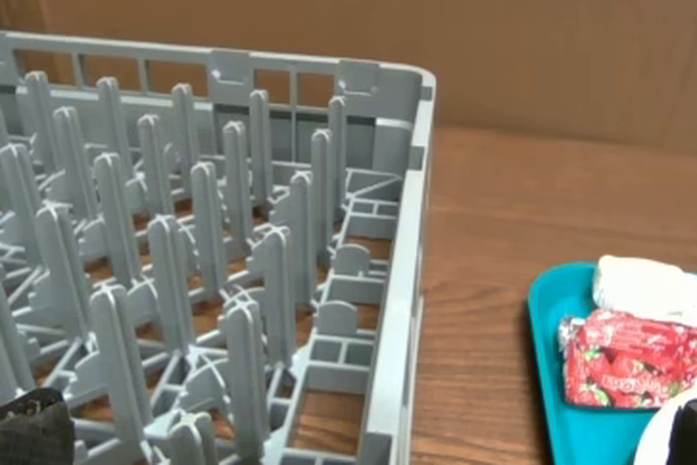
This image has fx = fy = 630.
does the white tissue at (x=648, y=289) fall within 500 millimeters of gripper tips
(Y/N) Y
